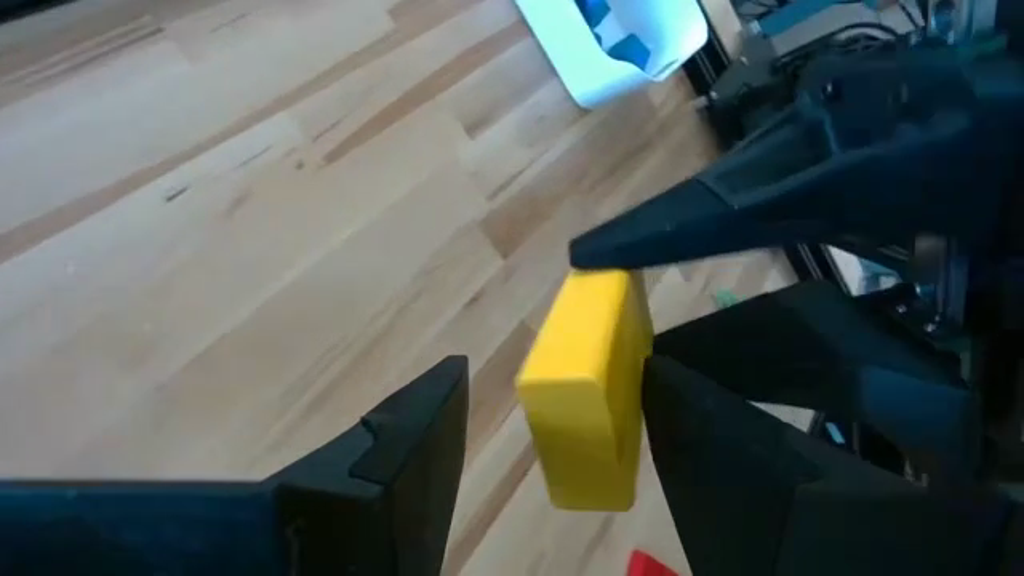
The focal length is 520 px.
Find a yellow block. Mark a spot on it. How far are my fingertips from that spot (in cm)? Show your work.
Where the fingertips would meet: pixel (563, 383), depth: about 11.0 cm
Yellow block: pixel (581, 375), depth: about 8.3 cm
Forward = object depth - fingertip depth = 8.3 - 11.0 = -2.7 cm
Right of the fingertips: about 0.0 cm
Down from the fingertips: about -0.6 cm
Straight-line distance = sqrt(forward^2 + right^2 + down^2) = sqrt((-2.7)^2 + 0.0^2 + (-0.6)^2) = 2.8 cm
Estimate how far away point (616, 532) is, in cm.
45.1
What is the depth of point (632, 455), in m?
0.096
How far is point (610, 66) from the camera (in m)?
0.447
